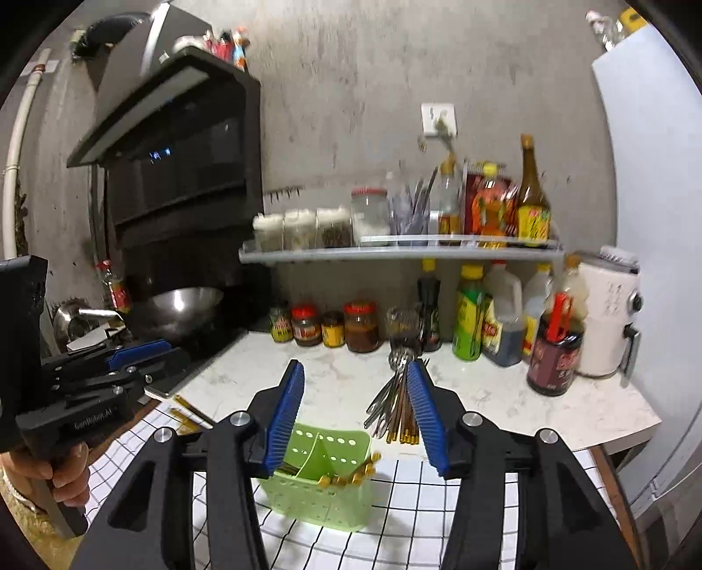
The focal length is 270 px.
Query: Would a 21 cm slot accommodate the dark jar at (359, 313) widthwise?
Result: Yes.
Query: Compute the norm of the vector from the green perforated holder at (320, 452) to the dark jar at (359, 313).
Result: Measured in 3D, the distance from the green perforated holder at (320, 452) to the dark jar at (359, 313) is 43.0 cm.
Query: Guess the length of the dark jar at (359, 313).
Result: The longest visible dimension of the dark jar at (359, 313) is 14.1 cm.
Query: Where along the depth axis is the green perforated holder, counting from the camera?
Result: The distance from the camera to the green perforated holder is 30.2 cm.
